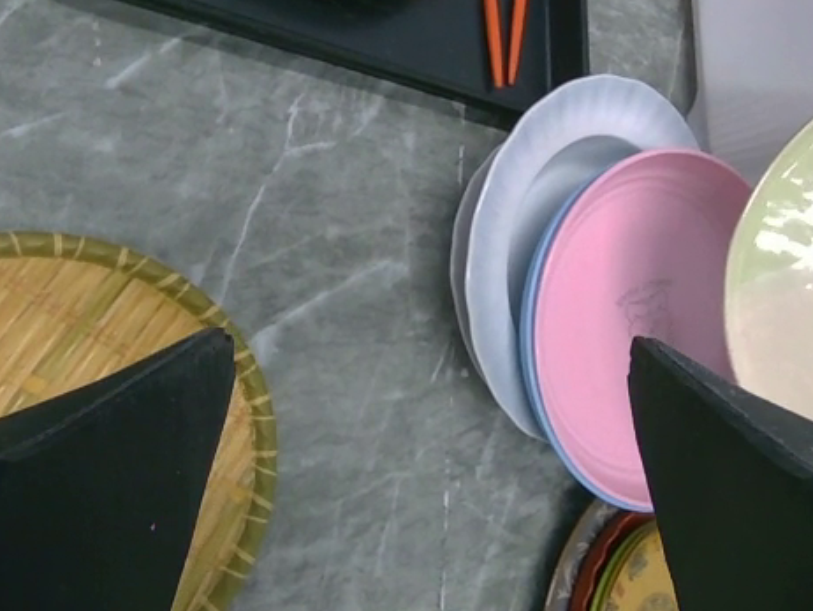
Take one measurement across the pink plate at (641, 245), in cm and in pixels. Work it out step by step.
True size: about 18.3 cm
Opposite edges: (617, 498), (652, 152)
Size in the image = sqrt((652 - 617)^2 + (498 - 152)^2) = 348 px
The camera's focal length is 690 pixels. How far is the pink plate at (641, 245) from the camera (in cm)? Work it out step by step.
Distance = focal length * true size / size in the image = 690 * 18.3 / 348 = 36.3 cm
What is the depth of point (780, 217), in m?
0.31
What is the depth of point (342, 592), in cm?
33.1
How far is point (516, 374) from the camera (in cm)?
34.7
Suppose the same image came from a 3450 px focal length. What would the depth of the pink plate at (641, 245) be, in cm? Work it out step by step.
Distance = focal length * true size / size in the image = 3450 * 18.3 / 348 = 181.4 cm
